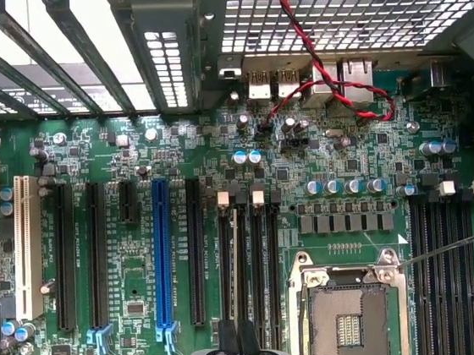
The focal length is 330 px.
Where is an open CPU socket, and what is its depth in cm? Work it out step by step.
Location: (350, 317)
Opposite edges: (289, 320), (407, 316)
Apparent size = sqrt((407 - 289)^2 + (320 - 316)^2) = 118 px
Physical size: about 7.7 cm
Distance from the camera = focal length * physical size / apparent size = 330 * 7.7 / 118 = 21.5 cm
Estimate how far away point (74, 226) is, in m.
0.210
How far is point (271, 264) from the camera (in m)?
0.209
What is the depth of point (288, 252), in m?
0.212
